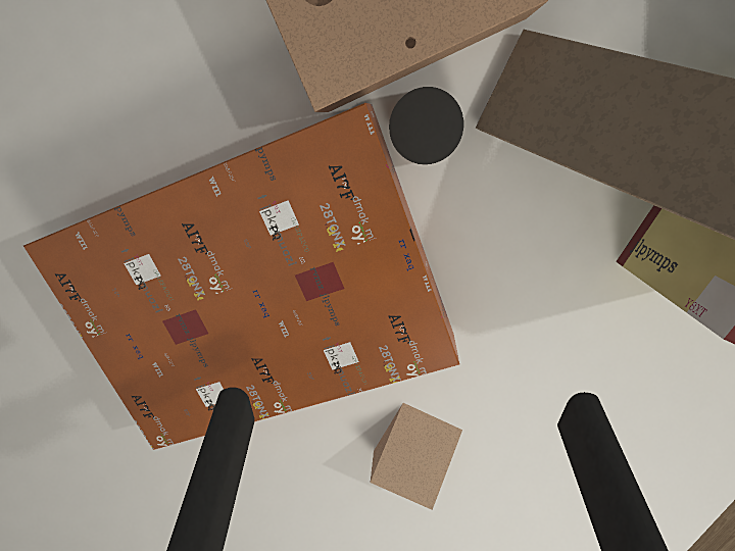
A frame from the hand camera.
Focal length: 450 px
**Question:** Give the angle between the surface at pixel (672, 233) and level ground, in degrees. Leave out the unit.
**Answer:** 90

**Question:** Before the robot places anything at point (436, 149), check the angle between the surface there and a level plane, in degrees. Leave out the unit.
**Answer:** 0

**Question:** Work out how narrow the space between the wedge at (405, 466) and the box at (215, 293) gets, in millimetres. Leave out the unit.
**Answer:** 40

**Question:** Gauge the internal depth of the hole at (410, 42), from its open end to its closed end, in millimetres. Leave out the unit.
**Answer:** 4

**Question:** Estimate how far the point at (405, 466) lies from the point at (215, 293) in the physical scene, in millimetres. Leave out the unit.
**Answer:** 172

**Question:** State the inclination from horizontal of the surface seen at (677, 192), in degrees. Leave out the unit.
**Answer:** 43

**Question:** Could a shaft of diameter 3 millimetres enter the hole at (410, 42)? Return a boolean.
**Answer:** True

